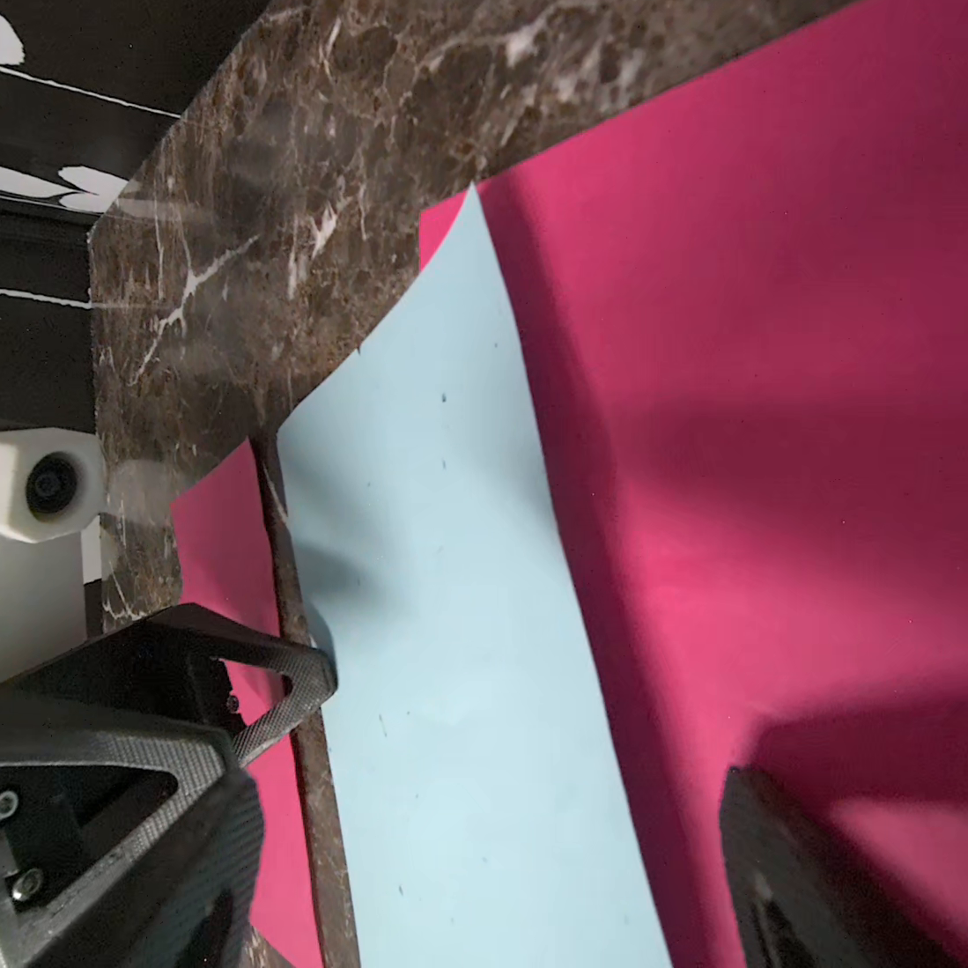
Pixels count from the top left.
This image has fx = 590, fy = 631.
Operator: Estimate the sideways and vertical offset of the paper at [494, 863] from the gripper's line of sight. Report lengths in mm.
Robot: Right: 2 millimeters; down: 61 millimeters.
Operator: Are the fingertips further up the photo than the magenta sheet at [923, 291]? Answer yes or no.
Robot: No.
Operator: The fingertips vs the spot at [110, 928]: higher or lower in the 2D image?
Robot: Higher.
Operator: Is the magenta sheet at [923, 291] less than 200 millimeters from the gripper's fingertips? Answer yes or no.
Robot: Yes.
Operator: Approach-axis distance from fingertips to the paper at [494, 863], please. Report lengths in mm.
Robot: 26 millimeters.
